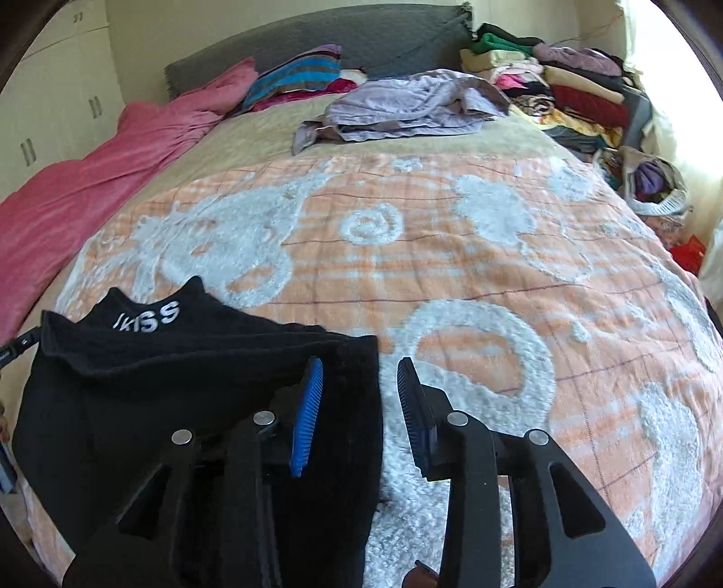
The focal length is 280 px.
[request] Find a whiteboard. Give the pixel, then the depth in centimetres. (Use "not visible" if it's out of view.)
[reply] not visible
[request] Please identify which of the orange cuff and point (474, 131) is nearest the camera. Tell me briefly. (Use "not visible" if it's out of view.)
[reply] not visible
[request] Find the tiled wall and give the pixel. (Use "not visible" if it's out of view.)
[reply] not visible
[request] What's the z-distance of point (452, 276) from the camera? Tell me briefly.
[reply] The camera is 20.6 centimetres from point (452, 276).
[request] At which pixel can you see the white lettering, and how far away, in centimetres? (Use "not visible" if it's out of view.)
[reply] (147, 317), 18.8 centimetres
